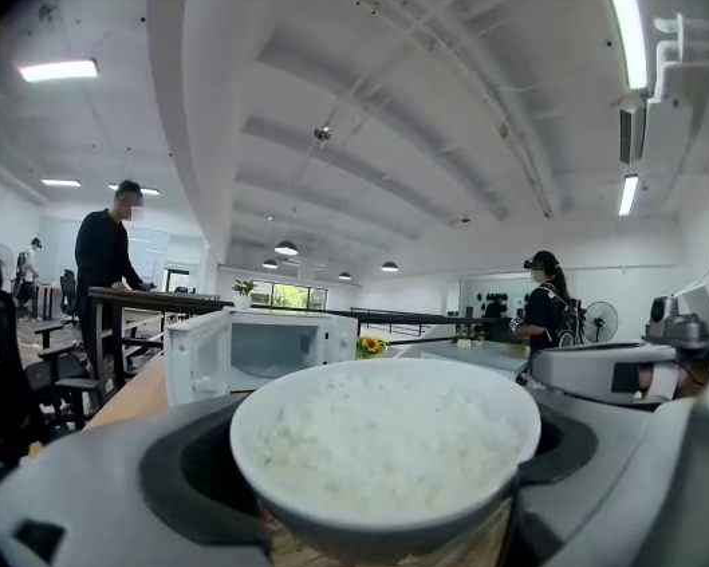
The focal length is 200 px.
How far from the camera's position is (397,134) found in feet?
8.170

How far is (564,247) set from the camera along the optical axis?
121.10 inches

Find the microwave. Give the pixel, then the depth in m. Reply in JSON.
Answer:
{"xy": [268, 351], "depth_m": 0.811}

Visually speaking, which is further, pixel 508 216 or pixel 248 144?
pixel 508 216

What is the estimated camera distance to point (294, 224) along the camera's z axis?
5.701 m

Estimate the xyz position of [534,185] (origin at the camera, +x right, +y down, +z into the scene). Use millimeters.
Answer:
(3083, -1814, 2585)

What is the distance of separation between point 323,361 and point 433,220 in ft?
18.322

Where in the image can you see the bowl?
[386,443]

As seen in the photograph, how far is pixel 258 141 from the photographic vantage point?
120.96 inches

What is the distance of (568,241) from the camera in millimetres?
2999

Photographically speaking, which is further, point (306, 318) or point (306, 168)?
point (306, 168)

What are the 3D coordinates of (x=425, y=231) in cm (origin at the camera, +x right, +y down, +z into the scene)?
(223.4, -170.3, 613.2)

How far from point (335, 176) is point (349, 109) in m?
1.700

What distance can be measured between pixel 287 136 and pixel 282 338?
11.765 feet

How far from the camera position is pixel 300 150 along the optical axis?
3175 millimetres

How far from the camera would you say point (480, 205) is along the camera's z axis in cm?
390.1

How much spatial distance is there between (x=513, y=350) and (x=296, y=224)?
576.4 cm

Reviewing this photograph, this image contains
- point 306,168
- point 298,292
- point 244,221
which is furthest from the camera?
point 298,292

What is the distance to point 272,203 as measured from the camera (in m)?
4.918
